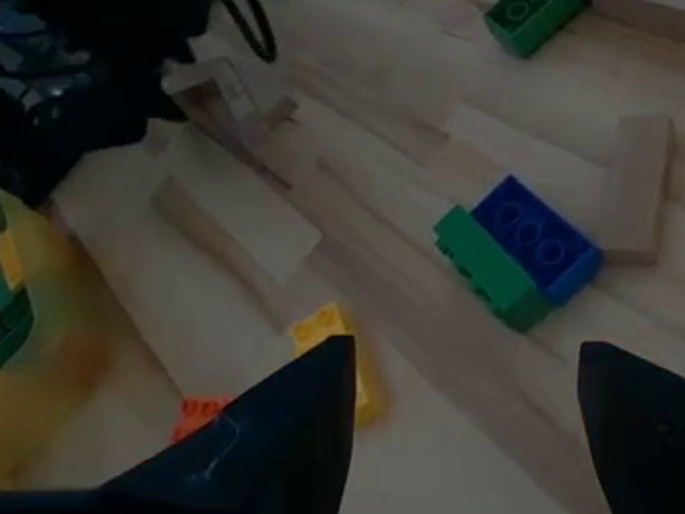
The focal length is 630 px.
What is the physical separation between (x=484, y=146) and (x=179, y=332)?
236 millimetres

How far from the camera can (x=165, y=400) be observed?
1.373 ft

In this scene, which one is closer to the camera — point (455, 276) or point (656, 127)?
point (656, 127)

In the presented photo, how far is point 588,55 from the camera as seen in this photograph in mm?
350

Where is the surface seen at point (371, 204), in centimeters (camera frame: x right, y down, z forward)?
(1.9, -3.3, 39.3)

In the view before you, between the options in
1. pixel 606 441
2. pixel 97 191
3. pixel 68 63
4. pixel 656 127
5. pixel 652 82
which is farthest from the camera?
pixel 68 63

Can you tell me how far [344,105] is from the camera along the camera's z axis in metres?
0.445

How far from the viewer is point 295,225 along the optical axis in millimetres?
421

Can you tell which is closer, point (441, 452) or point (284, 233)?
point (441, 452)

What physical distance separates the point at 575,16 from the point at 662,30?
58 mm

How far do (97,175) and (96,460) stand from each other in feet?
0.855

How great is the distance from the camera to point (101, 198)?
56.1 cm

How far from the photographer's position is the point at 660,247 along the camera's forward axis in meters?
0.283

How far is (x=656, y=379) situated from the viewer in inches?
3.25

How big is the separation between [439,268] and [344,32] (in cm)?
23.0

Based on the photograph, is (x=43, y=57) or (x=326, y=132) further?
(x=43, y=57)

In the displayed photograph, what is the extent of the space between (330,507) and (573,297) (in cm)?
23.7

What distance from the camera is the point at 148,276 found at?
1.580 feet

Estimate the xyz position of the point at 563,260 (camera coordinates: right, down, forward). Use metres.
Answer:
(0.102, 0.002, 0.281)

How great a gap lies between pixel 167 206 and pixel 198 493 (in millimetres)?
467

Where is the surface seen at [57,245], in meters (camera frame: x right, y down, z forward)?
(-0.215, -0.009, 0.507)

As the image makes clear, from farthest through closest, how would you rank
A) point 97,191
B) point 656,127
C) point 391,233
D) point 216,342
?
point 97,191 > point 216,342 > point 391,233 > point 656,127

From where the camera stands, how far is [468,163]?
0.365 meters
